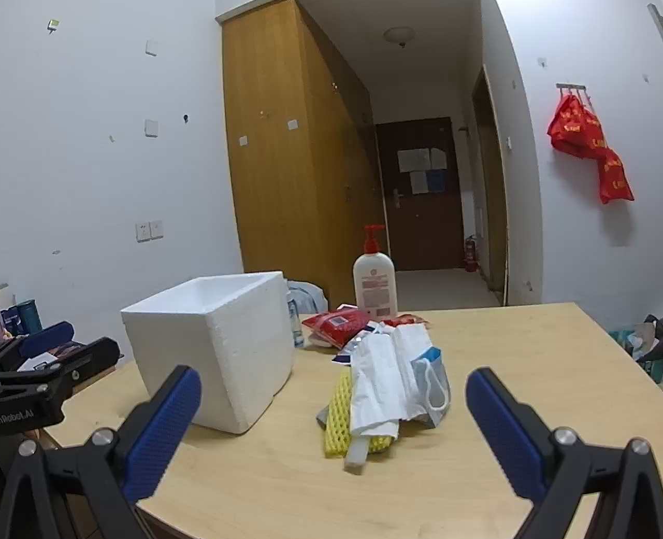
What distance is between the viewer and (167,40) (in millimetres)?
1316

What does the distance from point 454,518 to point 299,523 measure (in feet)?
0.429

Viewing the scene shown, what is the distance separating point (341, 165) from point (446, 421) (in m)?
2.301

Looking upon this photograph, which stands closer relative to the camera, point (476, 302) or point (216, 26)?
point (216, 26)

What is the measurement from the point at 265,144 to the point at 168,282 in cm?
103.5

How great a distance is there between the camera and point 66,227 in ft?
2.982

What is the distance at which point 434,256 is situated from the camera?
4.183 meters

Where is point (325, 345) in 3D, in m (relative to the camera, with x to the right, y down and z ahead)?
(-0.012, 0.137, 0.562)

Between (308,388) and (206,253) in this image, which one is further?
(206,253)

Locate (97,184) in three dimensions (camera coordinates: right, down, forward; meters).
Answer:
(-0.998, -0.371, 1.051)

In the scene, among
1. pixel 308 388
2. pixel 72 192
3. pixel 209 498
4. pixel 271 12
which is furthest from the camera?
pixel 271 12

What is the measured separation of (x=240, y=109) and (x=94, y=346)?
6.927 feet

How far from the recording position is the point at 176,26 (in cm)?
135.1

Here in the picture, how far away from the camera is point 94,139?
1.001m

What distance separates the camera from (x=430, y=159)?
12.854 ft

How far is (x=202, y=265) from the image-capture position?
1.713 metres

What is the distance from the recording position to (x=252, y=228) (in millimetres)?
2037

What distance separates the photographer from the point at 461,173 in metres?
3.822

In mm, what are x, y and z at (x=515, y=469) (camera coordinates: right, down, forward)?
(52, 56, 66)

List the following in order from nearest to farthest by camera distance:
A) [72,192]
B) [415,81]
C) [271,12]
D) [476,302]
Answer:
[72,192], [271,12], [476,302], [415,81]

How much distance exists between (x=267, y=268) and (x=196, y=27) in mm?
1774

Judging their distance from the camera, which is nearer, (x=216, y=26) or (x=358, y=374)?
(x=358, y=374)

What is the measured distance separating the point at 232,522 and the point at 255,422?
160 millimetres
